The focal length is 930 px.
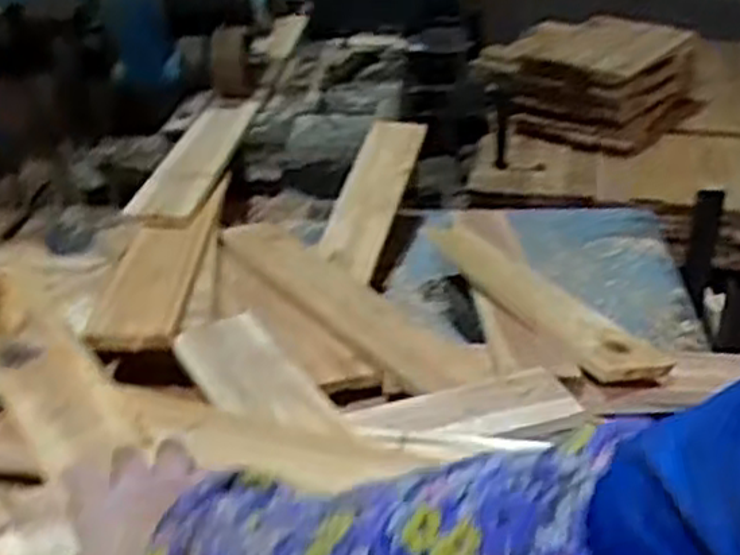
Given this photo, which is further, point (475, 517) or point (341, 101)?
point (341, 101)

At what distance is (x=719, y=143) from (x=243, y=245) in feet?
5.503

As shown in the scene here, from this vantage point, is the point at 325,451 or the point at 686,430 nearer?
the point at 686,430

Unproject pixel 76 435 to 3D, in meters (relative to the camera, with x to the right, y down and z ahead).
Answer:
(-0.220, 0.119, 0.705)

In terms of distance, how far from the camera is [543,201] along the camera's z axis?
2176 millimetres

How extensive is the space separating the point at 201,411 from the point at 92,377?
0.112m

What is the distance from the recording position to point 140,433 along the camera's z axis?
721 mm

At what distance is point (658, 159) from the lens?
2.387 m

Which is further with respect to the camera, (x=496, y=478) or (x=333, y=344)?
(x=333, y=344)

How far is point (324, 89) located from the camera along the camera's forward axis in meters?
1.525

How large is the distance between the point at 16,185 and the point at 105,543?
1313 mm

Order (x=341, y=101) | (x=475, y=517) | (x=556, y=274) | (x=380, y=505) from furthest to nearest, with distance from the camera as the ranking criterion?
(x=341, y=101) → (x=556, y=274) → (x=380, y=505) → (x=475, y=517)

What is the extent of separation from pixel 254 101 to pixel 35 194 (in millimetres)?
536

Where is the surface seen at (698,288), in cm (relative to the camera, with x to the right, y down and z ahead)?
(41.7, 1.5, 117.6)

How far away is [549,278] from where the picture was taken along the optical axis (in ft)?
3.726

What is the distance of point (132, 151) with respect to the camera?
1445mm

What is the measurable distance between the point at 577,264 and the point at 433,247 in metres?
0.184

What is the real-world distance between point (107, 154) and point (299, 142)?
313 millimetres

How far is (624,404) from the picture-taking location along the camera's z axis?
0.891 m

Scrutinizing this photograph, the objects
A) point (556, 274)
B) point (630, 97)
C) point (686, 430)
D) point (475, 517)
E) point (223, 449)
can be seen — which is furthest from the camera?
point (630, 97)

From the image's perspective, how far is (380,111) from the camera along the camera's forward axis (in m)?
1.535

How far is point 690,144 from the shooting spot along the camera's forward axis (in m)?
2.395

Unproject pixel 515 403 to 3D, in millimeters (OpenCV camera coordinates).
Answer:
(125, 108, 798)
